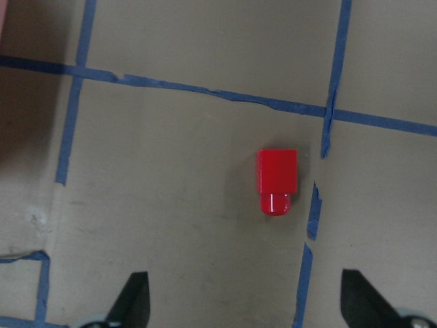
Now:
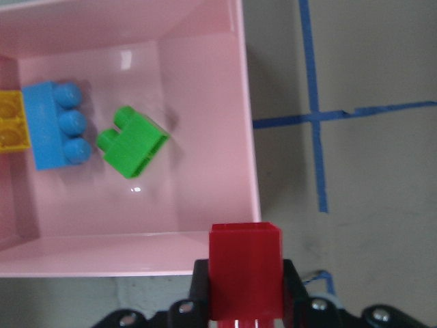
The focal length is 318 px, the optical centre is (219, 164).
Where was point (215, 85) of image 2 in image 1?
out of view
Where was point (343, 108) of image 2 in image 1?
[112, 70]
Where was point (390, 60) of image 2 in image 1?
[175, 33]
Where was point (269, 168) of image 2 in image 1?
[11, 117]
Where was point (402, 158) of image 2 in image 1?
[161, 143]
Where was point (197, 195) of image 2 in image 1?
out of view
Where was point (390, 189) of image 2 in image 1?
[139, 175]
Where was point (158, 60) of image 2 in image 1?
out of view
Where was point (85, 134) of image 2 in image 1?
out of view
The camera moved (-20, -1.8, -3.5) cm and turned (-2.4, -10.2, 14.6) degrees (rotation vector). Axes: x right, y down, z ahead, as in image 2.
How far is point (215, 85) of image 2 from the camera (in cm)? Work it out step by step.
Match in image 1: out of view, so can't triangulate
Depth by eye ~ 35.7 cm
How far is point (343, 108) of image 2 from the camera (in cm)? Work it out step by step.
Match in image 1: (112, 70)
Lens distortion: small
With the camera's turn undone = (112, 70) rotated by (2.4, 10.2, -14.6) degrees = (150, 82)
Parallax in x = 150 - 343 = -193 px
Pixels from centre = 150 - 219 = -69 px
Depth = (focal length * move right - pixels from centre * move ahead) / parallax = (318 * (-20) - (-69) * (-3.5)) / (-193) = (-6360 - 241.5) / (-193) = -6601.5 / (-193) = 34.2 cm
